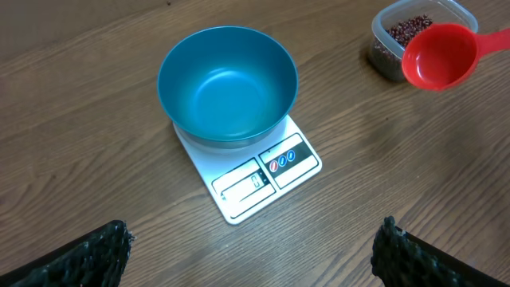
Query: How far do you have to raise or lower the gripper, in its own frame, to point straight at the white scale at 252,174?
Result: Down by 11.6 centimeters
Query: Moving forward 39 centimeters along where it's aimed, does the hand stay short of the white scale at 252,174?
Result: No
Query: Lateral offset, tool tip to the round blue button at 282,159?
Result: Right by 3.7 centimeters
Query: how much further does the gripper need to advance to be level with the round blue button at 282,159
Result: 24.1 centimeters
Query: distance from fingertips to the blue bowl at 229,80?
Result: 31.4 centimeters
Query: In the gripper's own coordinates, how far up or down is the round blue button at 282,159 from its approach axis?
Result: Down by 10.4 centimeters
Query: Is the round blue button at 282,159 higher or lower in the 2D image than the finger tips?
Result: Higher
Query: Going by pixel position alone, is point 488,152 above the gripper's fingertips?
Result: Yes
